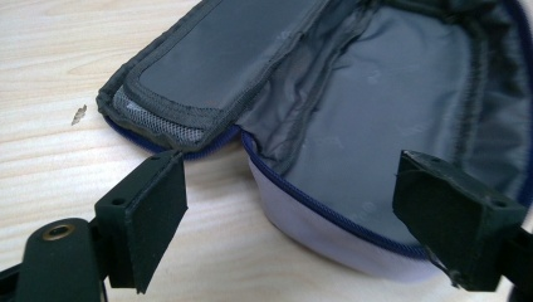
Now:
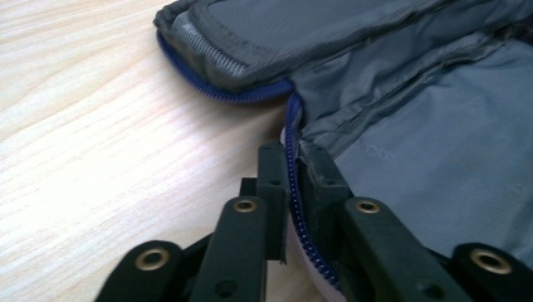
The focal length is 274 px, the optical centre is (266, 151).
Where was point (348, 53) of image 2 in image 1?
moved
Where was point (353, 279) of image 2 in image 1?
on the gripper
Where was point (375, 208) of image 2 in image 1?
on the gripper
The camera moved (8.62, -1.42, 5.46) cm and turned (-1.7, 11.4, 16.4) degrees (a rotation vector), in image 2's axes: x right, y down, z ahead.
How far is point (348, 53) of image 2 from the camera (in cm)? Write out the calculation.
Same point in image 1: it moved, so can't triangulate
Estimated depth ≈ 10.5 cm
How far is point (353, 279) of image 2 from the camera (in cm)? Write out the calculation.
Same point in image 1: it moves with the camera, so can't triangulate
Estimated depth ≈ 6.5 cm
